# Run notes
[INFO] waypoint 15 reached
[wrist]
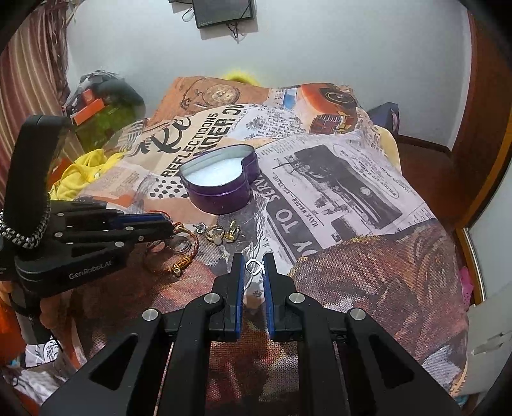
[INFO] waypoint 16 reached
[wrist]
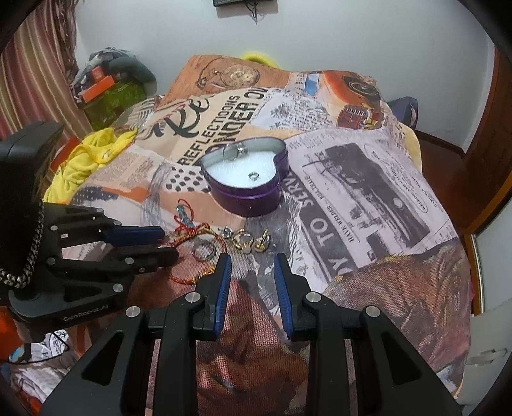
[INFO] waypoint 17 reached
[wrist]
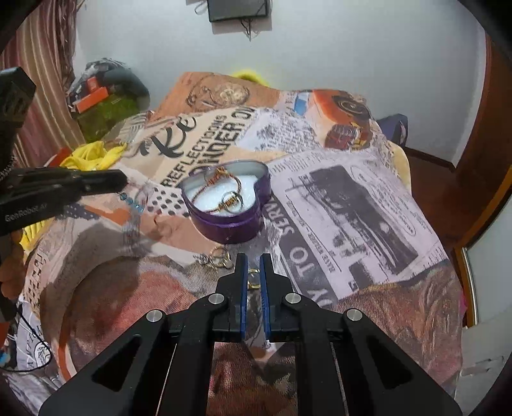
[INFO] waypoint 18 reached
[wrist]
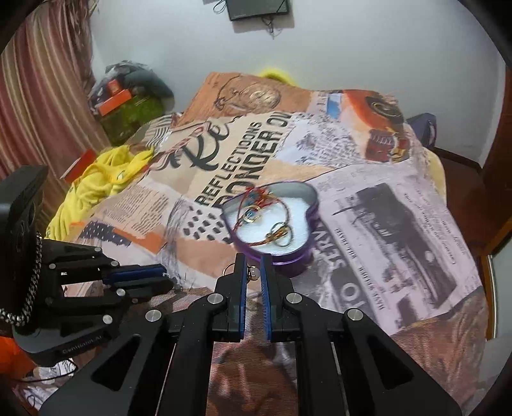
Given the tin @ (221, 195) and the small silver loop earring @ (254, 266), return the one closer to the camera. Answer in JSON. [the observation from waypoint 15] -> {"result": "small silver loop earring"}
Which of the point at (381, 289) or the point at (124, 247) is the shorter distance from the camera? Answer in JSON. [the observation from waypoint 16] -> {"result": "point at (381, 289)"}
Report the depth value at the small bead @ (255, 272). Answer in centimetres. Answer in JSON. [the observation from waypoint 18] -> {"result_cm": 13}
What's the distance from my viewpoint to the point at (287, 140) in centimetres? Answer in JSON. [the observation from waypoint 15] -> {"result_cm": 31}
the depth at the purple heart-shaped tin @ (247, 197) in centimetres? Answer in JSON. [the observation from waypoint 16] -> {"result_cm": 18}
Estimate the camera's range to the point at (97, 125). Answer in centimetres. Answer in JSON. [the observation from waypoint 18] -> {"result_cm": 127}
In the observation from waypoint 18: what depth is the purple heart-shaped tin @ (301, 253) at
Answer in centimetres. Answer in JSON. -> {"result_cm": 15}
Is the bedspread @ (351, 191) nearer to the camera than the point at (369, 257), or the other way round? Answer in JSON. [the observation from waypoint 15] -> {"result": "point at (369, 257)"}
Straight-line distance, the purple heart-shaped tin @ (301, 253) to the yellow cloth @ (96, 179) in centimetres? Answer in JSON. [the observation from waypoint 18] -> {"result_cm": 65}
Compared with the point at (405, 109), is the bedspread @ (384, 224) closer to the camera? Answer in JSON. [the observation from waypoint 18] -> {"result": true}
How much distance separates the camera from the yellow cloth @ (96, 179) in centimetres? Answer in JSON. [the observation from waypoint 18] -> {"result_cm": 49}
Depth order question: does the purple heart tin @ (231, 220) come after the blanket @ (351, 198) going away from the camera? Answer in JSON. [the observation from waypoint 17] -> {"result": false}
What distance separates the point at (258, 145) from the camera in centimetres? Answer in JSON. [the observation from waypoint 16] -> {"result_cm": 23}
